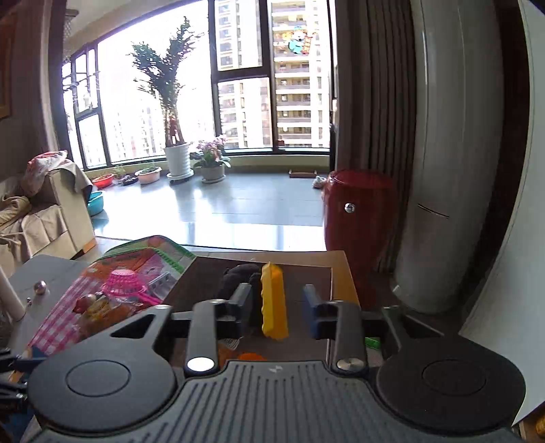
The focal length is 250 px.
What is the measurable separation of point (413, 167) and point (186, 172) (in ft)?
8.16

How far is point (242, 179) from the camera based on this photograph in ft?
8.77

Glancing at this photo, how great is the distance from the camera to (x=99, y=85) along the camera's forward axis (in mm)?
2591

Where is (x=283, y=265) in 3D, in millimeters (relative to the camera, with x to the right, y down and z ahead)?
(9, 46, 334)

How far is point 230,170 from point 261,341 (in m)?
2.78

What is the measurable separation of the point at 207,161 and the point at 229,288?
8.378 ft

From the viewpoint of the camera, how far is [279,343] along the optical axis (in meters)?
0.30

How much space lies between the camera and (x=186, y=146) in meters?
2.59

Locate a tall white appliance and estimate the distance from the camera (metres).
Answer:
[450,170], 0.690 metres

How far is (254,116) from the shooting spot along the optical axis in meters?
2.73

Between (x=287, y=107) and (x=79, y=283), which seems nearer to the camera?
(x=79, y=283)

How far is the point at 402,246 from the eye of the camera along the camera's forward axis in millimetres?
1003

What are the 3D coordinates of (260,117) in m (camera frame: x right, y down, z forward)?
(-0.186, -1.298, 2.728)

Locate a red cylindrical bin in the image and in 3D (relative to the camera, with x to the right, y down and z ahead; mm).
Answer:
(358,218), at (252, -37, 765)

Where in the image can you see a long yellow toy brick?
[274,302]

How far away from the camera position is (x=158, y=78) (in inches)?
89.24

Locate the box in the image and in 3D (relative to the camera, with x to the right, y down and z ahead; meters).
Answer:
(309, 276), at (0.043, 0.061, 0.333)

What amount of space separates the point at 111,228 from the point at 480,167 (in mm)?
2375

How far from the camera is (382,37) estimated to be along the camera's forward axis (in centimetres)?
71.2

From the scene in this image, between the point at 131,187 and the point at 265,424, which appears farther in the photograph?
the point at 131,187

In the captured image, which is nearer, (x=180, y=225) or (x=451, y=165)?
(x=451, y=165)

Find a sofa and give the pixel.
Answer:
[41, 218]
